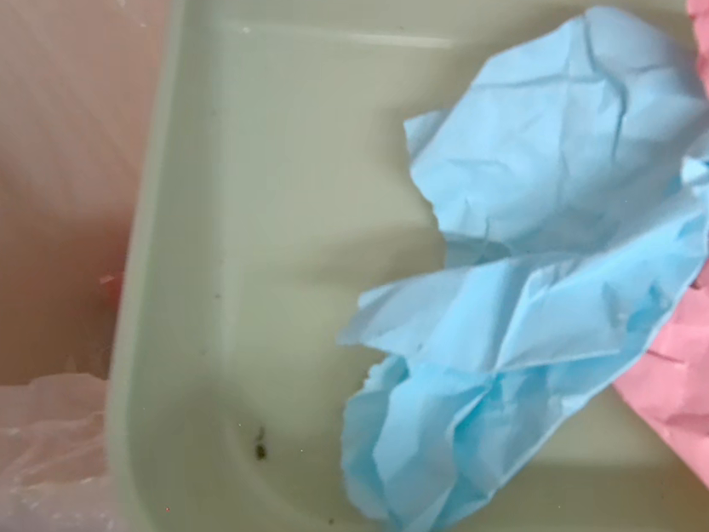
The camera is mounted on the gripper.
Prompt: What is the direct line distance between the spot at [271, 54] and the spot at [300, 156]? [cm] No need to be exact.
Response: 2 cm.

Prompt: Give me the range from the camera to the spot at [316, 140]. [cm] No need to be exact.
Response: 13 cm.

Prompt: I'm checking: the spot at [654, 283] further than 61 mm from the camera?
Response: Yes.

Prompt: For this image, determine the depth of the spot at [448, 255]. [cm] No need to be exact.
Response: 12 cm.

